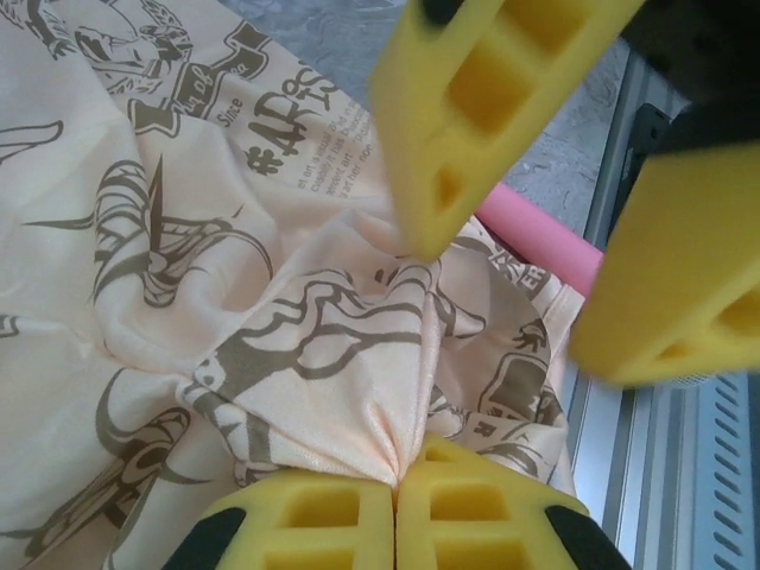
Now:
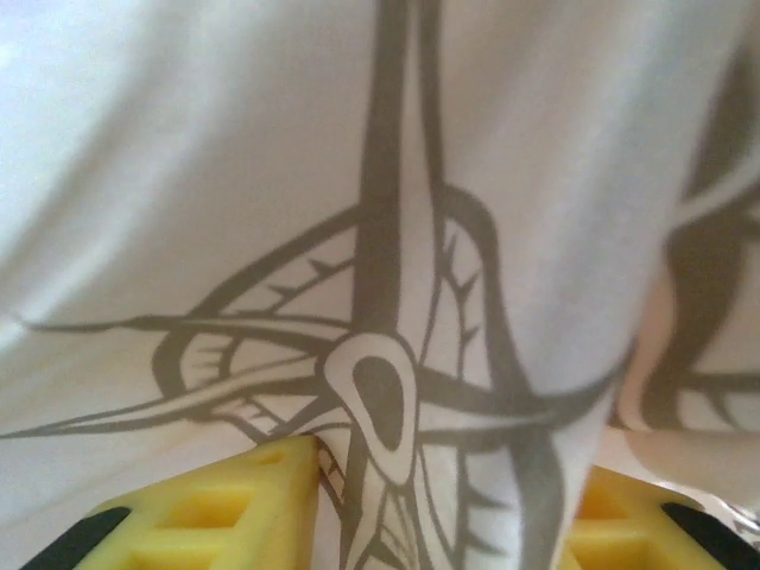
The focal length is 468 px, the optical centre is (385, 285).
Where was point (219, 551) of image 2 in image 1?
on the gripper
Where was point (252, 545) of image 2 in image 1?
on the gripper
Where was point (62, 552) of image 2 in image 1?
on the gripper
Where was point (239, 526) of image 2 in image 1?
on the gripper
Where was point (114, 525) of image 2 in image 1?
on the gripper
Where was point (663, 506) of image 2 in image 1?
on the gripper
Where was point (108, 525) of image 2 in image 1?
on the gripper
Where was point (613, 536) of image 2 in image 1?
on the gripper
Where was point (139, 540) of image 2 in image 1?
on the gripper
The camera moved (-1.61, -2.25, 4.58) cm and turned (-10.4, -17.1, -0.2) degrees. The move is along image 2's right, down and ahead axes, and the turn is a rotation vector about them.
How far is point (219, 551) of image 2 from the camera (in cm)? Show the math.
In image 1: it moves with the camera, so can't triangulate
Depth by eye ≈ 5.6 cm
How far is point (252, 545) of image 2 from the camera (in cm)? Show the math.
In image 1: it moves with the camera, so can't triangulate
Depth by eye ≈ 5.7 cm
